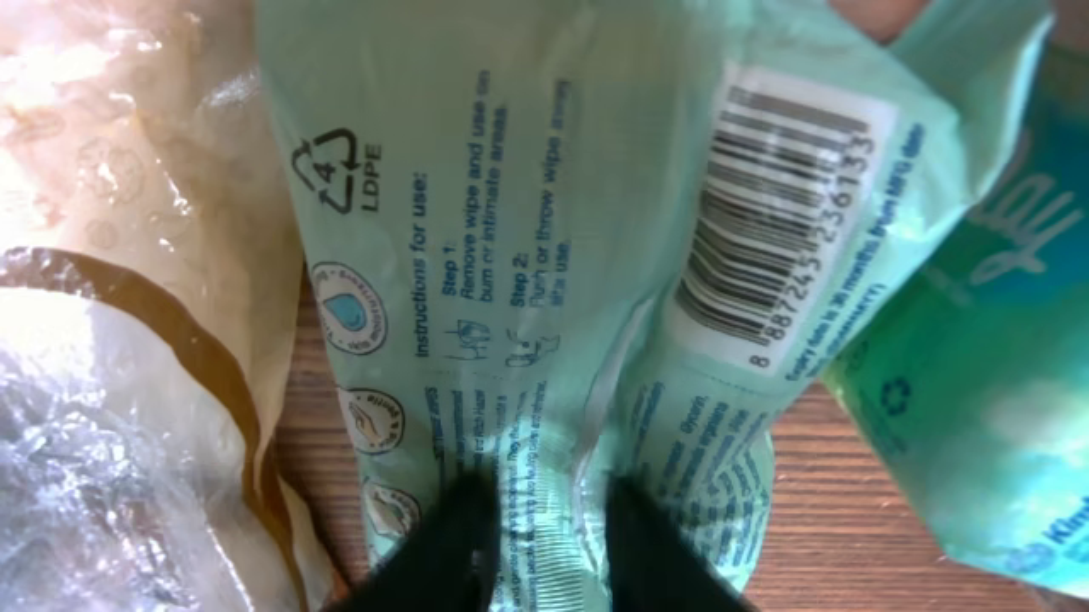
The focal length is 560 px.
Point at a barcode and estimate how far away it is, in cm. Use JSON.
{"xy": [795, 150], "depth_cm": 5.9}
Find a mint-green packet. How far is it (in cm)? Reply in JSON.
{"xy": [504, 128], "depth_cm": 6.2}
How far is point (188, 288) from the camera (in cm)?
7.9
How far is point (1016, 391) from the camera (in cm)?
5.4
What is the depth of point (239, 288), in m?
0.084
